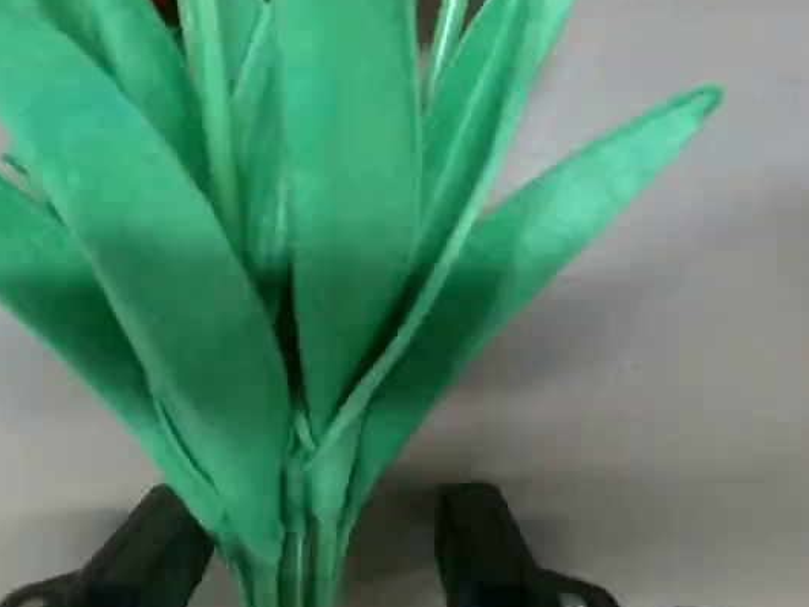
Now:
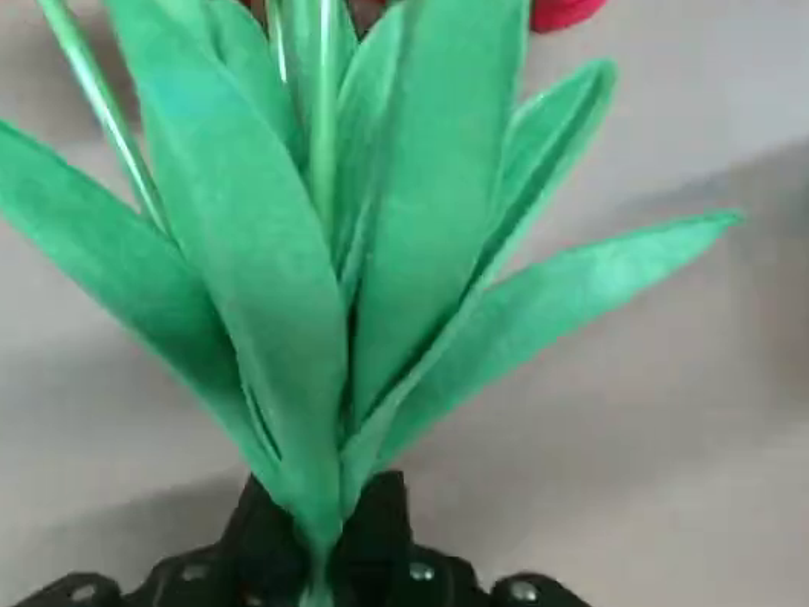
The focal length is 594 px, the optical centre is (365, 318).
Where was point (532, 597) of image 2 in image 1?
on the gripper
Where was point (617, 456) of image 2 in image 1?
out of view
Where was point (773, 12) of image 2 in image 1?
out of view
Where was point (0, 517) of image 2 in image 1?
[58, 449]
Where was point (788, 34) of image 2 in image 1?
out of view
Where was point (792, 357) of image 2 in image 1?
out of view
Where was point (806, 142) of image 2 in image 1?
out of view
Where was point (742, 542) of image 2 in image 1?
out of view
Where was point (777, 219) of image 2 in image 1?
out of view
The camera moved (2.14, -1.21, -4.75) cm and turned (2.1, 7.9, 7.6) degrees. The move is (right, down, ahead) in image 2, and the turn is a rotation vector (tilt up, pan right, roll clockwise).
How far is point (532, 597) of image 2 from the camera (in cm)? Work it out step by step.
Same point in image 1: it moves with the camera, so can't triangulate
Estimated depth ~ 9.9 cm
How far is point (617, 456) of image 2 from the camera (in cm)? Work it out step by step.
Same point in image 1: out of view, so can't triangulate
Estimated depth ~ 21.9 cm
